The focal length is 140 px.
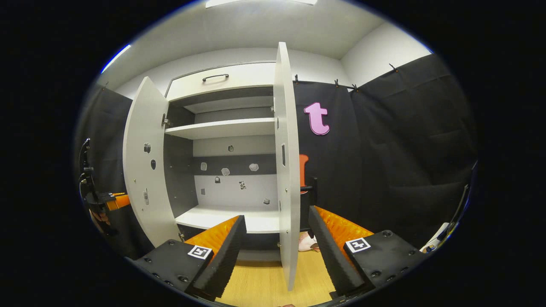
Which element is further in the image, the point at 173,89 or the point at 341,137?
the point at 341,137

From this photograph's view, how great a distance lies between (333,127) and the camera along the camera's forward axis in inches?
33.83

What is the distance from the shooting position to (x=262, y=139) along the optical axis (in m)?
0.699

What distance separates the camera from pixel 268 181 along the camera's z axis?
69.7 cm

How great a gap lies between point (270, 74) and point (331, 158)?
2.233ft

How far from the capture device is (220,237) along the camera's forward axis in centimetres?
9.2

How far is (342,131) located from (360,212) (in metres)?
0.724

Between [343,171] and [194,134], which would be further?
[343,171]

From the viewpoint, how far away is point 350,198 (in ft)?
2.756

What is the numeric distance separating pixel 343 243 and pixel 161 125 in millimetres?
597

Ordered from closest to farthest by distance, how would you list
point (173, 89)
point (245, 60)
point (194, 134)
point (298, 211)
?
point (298, 211) < point (173, 89) < point (194, 134) < point (245, 60)

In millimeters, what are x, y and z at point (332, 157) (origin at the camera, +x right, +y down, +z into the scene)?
(384, 2, 846)

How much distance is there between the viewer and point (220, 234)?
0.097 metres

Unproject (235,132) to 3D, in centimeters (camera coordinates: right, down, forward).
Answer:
(-16.5, -12.0, 56.5)

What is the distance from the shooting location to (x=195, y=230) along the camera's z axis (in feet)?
1.560

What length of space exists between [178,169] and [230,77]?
1.641ft

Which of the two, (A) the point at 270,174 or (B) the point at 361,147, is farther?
(B) the point at 361,147

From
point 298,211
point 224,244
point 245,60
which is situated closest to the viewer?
point 224,244

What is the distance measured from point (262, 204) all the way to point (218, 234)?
632 mm

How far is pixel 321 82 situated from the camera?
888mm

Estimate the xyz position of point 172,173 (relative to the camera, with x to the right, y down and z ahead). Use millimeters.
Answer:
(-437, 83, 470)

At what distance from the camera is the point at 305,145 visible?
32.90 inches

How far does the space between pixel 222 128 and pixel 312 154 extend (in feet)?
1.904
